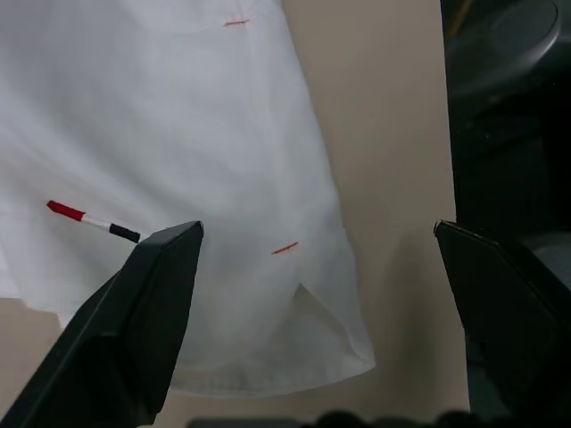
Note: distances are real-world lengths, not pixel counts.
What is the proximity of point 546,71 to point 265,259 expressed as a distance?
326mm

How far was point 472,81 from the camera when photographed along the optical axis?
339mm

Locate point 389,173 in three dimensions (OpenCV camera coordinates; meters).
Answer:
(0.039, -0.016, 0.131)

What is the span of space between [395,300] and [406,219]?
0.094ft

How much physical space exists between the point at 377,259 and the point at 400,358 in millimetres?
32

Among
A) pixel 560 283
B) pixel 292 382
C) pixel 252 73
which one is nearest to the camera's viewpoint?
pixel 560 283

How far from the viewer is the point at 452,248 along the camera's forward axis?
0.094 m

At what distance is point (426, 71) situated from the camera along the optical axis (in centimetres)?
15.1

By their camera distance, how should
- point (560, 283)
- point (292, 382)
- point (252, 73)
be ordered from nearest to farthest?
point (560, 283), point (292, 382), point (252, 73)

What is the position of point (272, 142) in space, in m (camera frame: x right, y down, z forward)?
(-0.004, -0.028, 0.133)

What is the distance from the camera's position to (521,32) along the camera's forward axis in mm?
303

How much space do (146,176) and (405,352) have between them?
104mm

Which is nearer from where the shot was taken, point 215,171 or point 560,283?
point 560,283

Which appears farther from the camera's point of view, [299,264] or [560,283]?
[299,264]

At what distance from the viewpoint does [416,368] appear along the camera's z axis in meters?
0.110

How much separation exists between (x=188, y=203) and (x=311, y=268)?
47mm

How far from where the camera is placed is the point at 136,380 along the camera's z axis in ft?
0.203

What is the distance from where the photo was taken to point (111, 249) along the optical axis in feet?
0.354

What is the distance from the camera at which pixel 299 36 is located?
15.6 cm

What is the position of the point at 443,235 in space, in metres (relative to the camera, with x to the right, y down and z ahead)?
(0.044, 0.006, 0.097)

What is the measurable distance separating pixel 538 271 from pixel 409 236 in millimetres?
52

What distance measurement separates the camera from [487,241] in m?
0.078

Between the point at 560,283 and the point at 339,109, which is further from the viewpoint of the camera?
the point at 339,109
